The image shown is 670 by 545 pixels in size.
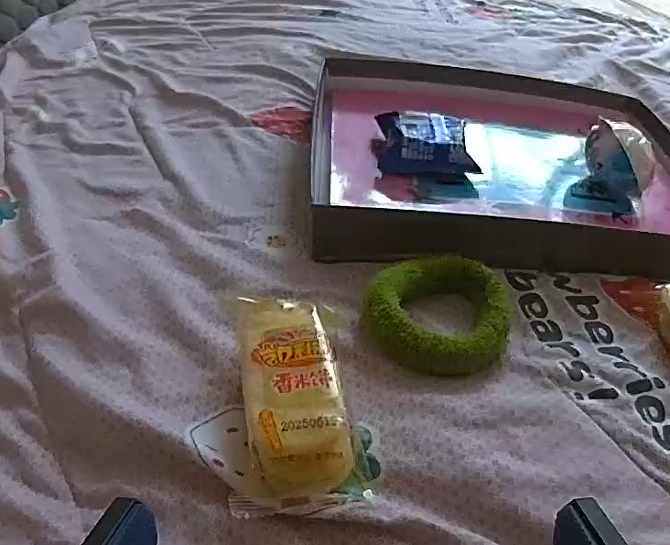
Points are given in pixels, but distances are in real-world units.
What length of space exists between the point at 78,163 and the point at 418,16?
1.564 ft

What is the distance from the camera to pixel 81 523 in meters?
0.186

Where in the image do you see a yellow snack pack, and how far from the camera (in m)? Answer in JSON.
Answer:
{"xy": [292, 406], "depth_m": 0.206}

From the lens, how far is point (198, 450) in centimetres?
20.9

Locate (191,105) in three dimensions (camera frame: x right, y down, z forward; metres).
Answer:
(-0.121, -0.144, 0.459)

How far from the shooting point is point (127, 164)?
0.387m

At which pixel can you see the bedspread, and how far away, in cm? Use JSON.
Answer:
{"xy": [93, 200], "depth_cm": 35.0}

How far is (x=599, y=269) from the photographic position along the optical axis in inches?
12.92

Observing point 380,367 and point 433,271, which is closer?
point 380,367

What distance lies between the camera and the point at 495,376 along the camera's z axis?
0.256m

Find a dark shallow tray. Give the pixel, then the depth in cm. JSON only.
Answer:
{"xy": [514, 249], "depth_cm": 32.0}

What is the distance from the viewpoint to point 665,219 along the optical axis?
1.228ft

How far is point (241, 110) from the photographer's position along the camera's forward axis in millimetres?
455

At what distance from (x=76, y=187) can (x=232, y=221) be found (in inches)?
4.83

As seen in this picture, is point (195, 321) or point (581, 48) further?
point (581, 48)

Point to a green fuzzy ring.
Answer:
(436,316)

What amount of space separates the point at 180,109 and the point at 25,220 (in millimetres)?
178

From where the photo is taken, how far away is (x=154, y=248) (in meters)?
0.314

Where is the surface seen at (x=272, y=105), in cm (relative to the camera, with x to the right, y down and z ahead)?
(-5.3, -14.2, 46.5)

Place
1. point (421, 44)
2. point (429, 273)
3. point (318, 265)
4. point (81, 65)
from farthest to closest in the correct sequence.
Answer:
point (421, 44), point (81, 65), point (318, 265), point (429, 273)

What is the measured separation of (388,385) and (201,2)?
64.6cm
